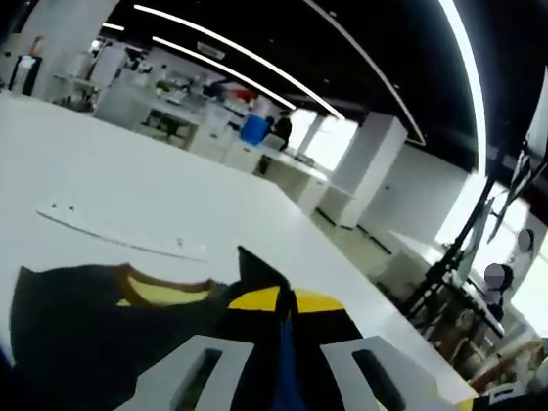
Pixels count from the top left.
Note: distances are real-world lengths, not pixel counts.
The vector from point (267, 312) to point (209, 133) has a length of 214 cm.
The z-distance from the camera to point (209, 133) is 197 cm.
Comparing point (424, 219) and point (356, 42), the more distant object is point (424, 219).
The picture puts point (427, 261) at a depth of 138 cm.
